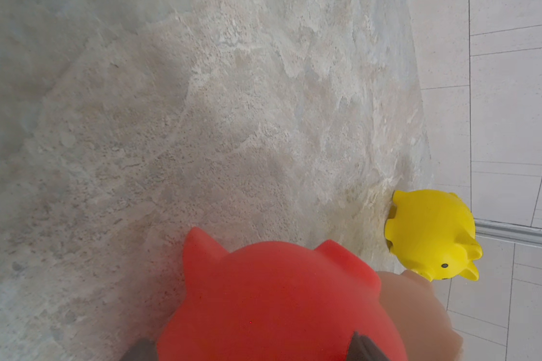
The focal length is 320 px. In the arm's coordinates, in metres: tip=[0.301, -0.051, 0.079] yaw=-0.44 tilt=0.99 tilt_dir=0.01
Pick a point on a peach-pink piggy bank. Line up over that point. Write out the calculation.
Peach-pink piggy bank: at (419, 311)
Spot straight below the gripper: (255, 347)
Offset right in the image ≈ 0.204 m
Offset up in the image ≈ -0.075 m (as if seen from straight overhead; perspective puts the point's pixel above the landing spot)
Image right, in the arm's axes = (cos(yaw), sin(yaw)) = (cos(-0.44), sin(-0.44)) = (0.905, -0.426)
Image up, in the arm's axes = (-sin(yaw), cos(yaw)) = (0.426, 0.905)
Move = offset right · image right + offset up · image up = 0.204 · (0.905, -0.426) + (-0.075) · (0.426, 0.905) = (0.153, -0.155) m
Target = tip + move = (0.301, -0.051) + (0.153, -0.155) = (0.454, -0.206) m
Length of the move = √(0.153² + (-0.155)²) = 0.218 m
Lined up before moving (within 0.02 m)? 0.218 ≥ 0.02, so no
